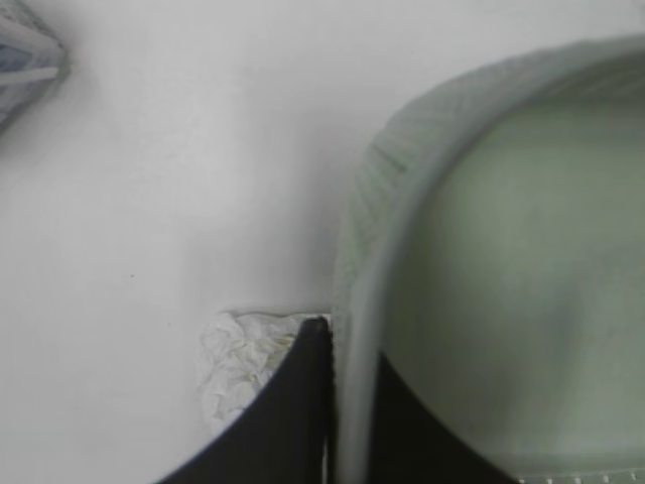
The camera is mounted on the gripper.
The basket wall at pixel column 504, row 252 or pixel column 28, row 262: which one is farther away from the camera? Pixel column 28, row 262 is deeper.
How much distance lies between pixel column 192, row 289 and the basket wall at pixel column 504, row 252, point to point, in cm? Just about 13.7 centimetres.
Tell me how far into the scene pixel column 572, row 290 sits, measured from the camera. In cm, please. Around 17.9 centimetres.
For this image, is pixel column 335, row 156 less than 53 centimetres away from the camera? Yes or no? Yes.
